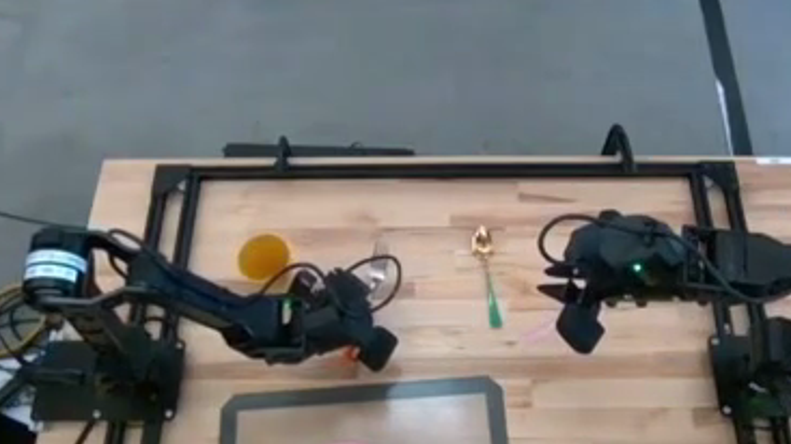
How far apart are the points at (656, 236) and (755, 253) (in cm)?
11.1
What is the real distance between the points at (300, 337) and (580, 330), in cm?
34.1
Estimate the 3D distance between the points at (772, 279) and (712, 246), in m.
0.07
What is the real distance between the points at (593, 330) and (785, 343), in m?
0.27
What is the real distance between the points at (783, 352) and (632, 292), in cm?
23.8
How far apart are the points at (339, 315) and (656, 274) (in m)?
0.37
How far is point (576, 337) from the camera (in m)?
0.82
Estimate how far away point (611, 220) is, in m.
0.88
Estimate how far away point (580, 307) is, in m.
0.82
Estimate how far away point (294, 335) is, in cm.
84.6
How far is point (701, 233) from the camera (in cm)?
76.6
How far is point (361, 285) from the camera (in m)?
0.92
